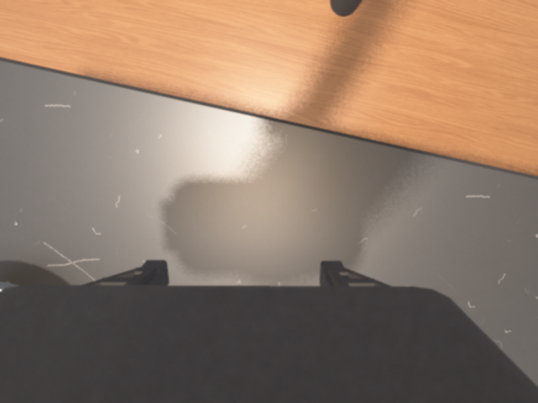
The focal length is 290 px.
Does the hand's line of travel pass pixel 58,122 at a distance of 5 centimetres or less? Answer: no
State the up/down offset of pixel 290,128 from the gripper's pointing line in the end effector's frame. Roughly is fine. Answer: 6 centimetres up in the tool frame.
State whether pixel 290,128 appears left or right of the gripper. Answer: Right!
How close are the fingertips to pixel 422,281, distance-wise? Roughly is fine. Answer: 13 centimetres.
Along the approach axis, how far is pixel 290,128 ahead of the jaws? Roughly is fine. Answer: Something like 6 centimetres.
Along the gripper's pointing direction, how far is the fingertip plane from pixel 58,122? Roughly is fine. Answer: Around 6 centimetres to go.
